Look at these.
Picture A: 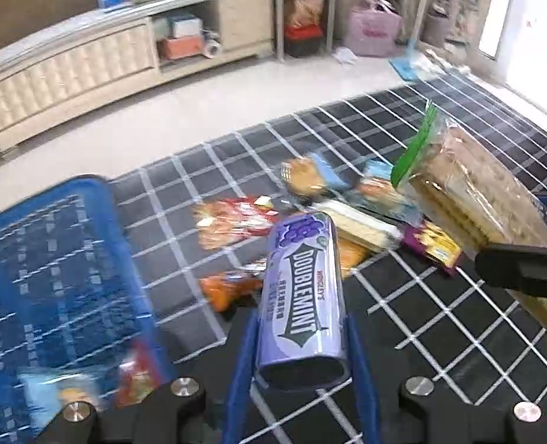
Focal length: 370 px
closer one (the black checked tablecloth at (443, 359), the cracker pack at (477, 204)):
cracker pack
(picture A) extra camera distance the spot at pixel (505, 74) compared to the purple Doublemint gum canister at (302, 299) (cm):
144
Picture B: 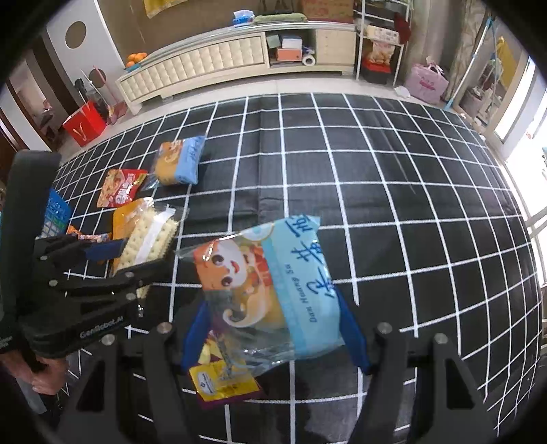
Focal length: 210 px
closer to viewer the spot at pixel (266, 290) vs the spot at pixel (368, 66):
spot at pixel (266, 290)
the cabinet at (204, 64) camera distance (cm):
100
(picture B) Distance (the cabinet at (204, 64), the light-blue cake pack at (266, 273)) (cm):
150
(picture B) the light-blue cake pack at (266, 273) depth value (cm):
10
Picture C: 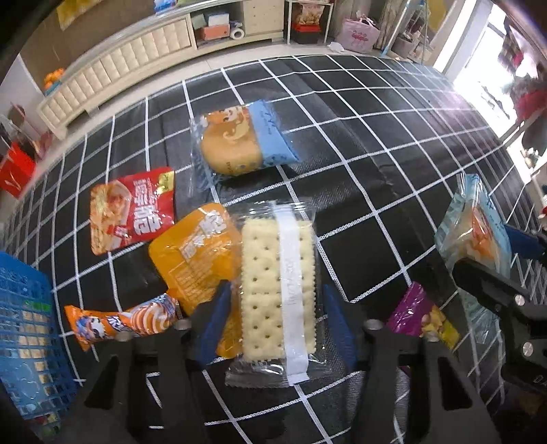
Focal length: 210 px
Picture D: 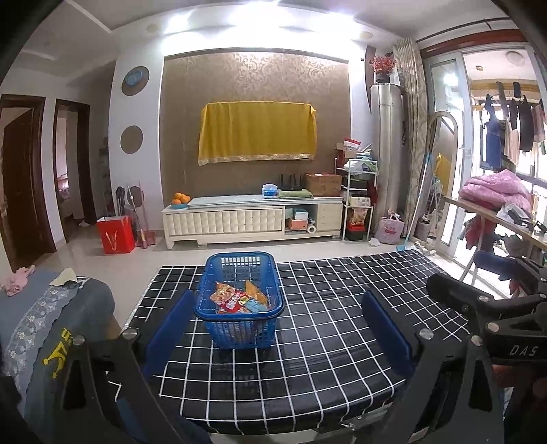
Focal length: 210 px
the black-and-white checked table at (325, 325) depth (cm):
48
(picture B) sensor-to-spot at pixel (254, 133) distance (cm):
24
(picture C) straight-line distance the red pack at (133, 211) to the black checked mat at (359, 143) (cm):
19
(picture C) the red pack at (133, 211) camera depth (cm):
13
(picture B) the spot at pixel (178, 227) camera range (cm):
19
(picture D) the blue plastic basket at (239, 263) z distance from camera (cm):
59
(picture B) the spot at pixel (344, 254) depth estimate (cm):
16
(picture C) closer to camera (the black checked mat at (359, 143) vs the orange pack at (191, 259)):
orange pack
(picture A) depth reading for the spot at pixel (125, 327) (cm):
33
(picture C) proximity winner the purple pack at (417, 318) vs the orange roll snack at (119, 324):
orange roll snack
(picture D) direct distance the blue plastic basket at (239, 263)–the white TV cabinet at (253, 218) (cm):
129
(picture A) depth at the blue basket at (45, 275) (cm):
33
